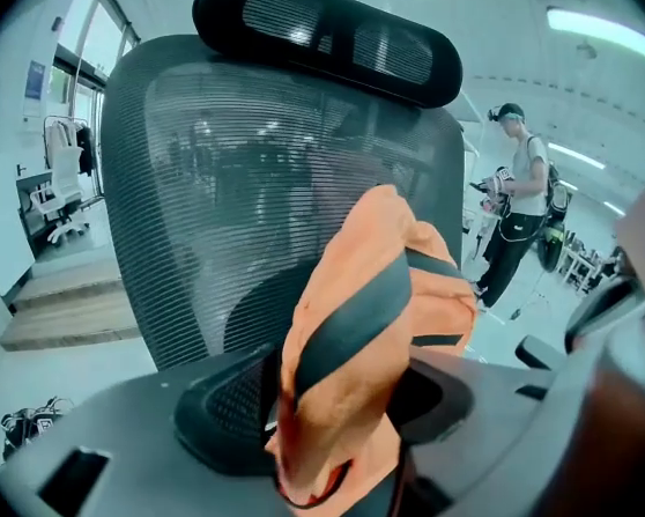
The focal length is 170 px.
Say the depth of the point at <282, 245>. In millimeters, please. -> 162 mm.
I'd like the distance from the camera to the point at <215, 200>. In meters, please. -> 0.131 m.
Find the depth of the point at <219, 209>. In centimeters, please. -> 13.3 cm.
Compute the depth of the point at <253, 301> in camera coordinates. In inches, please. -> 6.1 in.
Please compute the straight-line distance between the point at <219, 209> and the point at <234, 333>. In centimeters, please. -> 11.4 cm.
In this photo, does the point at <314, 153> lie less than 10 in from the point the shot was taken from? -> Yes.
